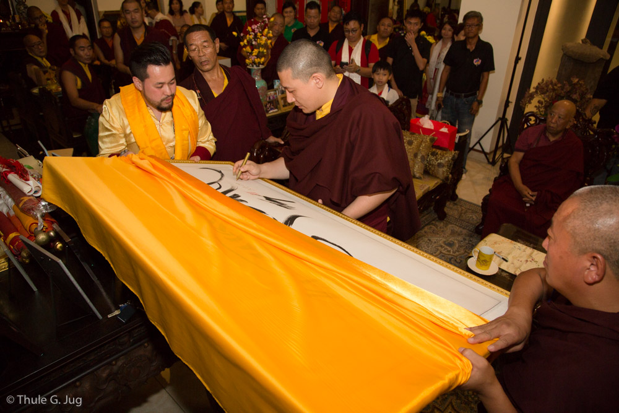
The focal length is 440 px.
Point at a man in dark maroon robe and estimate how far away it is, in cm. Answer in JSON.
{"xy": [341, 145], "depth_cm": 200.2}
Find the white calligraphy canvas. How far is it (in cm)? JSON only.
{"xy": [355, 240], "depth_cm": 167.2}
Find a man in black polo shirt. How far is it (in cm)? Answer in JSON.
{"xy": [466, 77], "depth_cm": 413.3}
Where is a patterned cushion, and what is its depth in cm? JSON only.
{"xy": [417, 151], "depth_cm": 324.3}
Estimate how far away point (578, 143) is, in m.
2.980
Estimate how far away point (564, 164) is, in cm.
299.9
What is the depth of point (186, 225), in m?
1.622
